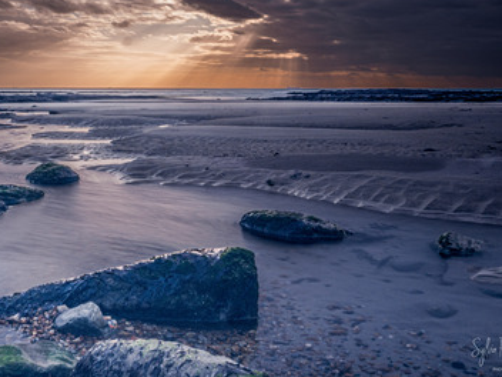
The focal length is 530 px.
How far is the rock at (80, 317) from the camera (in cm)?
278.7
